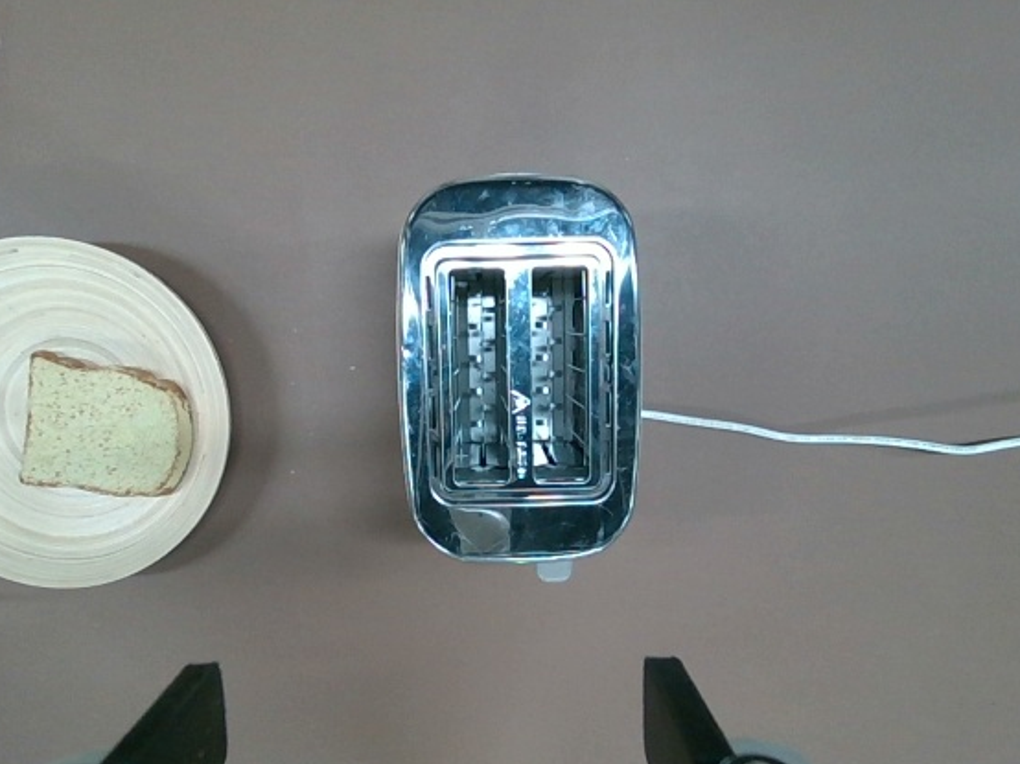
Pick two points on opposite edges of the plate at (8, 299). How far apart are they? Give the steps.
Real span: about 30.2 cm
Edge pixels: (58, 240), (58, 586)
Span in pixels = 586 - 240 = 346 px
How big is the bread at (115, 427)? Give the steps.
Real span: about 14.8 cm
Edge pixels: (29, 417), (191, 436)
Span in pixels = sqrt((191 - 29)^2 + (436 - 417)^2) = 163 px
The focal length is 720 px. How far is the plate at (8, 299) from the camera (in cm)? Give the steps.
Distance from the camera = focal length * real span / span in pixels = 720 * 30.2 / 346 = 62.8 cm
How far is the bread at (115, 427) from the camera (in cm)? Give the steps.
Distance from the camera = focal length * real span / span in pixels = 720 * 14.8 / 163 = 65.4 cm
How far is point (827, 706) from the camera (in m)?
0.675
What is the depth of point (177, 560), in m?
0.662
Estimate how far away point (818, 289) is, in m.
0.627
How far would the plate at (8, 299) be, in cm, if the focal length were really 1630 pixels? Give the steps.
Distance from the camera = focal length * real span / span in pixels = 1630 * 30.2 / 346 = 142.3 cm
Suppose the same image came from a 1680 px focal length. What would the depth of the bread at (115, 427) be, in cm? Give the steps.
Distance from the camera = focal length * real span / span in pixels = 1680 * 14.8 / 163 = 152.5 cm
